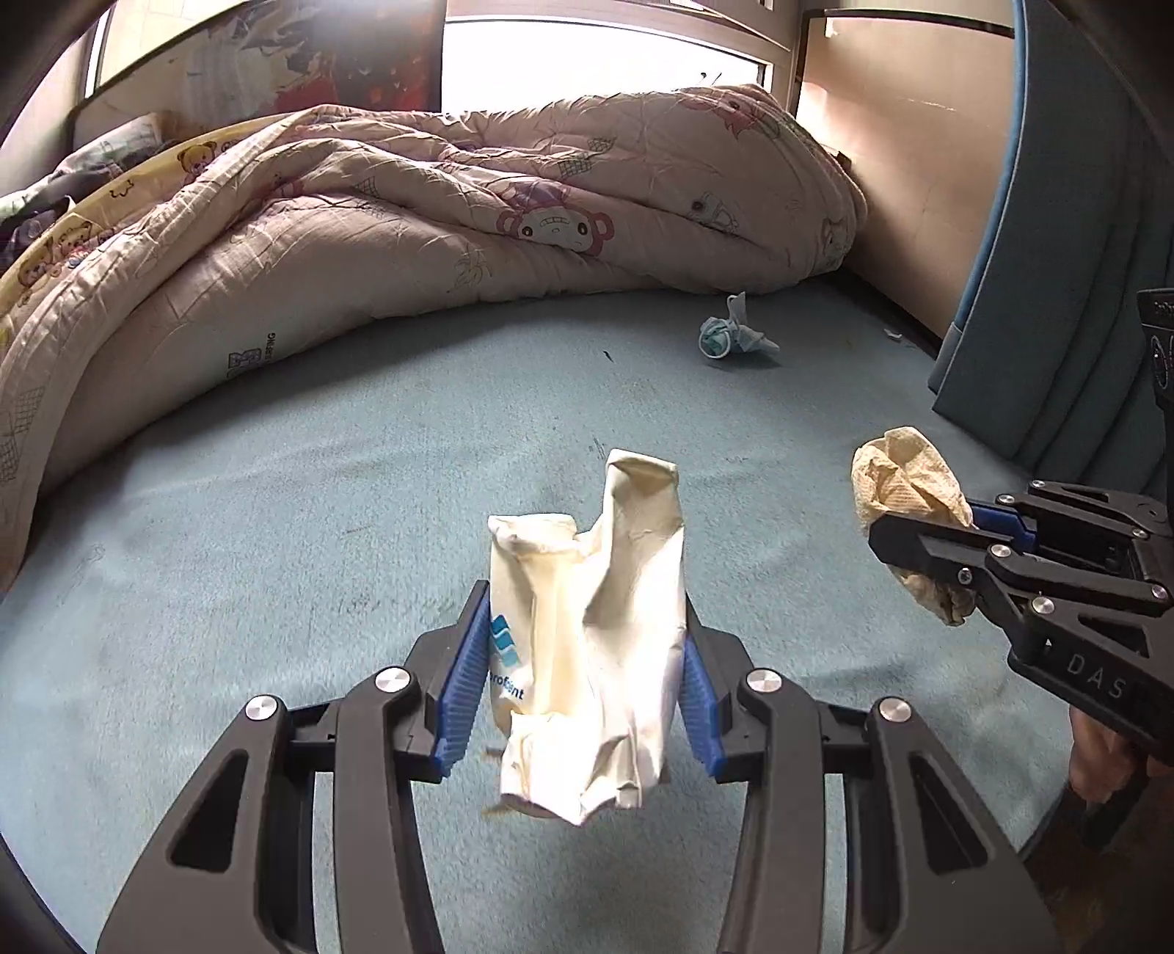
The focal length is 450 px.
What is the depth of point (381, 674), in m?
0.076
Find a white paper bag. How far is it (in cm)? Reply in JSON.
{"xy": [588, 610], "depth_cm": 8.7}
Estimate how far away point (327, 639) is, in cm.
15.7
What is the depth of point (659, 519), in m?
0.106
